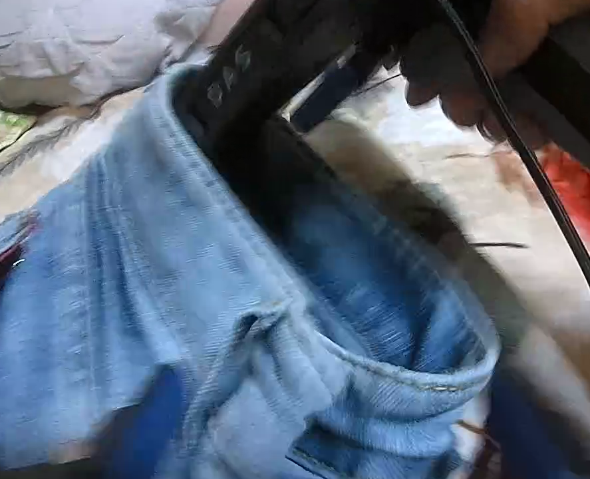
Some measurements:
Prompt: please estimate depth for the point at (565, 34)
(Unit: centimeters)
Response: 8.4 cm

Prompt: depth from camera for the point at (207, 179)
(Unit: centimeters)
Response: 10.6 cm

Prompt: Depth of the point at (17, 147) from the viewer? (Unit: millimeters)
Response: 400 mm

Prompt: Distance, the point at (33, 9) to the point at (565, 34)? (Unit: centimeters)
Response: 53.1 cm

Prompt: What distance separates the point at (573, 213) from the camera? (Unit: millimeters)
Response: 229 mm

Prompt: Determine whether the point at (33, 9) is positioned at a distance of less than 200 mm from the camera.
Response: no

